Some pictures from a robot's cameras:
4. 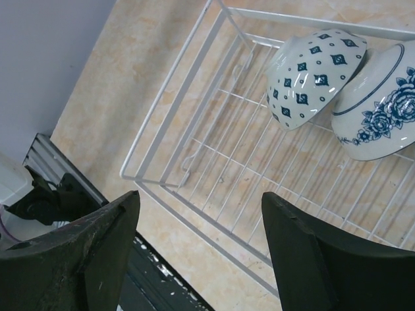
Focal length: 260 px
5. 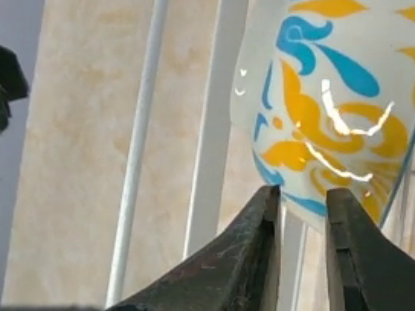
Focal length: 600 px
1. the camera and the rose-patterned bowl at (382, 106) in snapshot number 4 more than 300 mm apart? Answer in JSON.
{"result": false}
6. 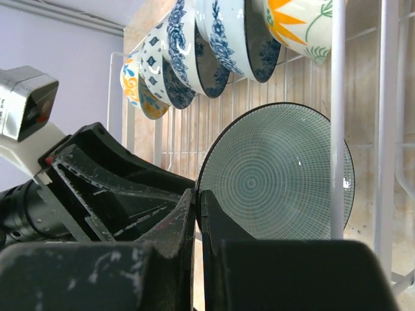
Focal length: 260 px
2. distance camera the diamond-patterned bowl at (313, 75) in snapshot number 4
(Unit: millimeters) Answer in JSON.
{"result_mm": 228}
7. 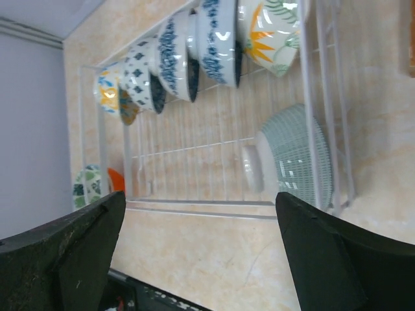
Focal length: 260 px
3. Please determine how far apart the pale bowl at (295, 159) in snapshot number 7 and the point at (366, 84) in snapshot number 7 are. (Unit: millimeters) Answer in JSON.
{"result_mm": 156}
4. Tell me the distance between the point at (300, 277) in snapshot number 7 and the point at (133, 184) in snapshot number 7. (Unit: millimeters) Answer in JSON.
{"result_mm": 528}
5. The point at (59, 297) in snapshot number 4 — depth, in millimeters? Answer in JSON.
{"result_mm": 66}
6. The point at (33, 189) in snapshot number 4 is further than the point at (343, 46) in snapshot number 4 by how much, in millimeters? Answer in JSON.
{"result_mm": 202}
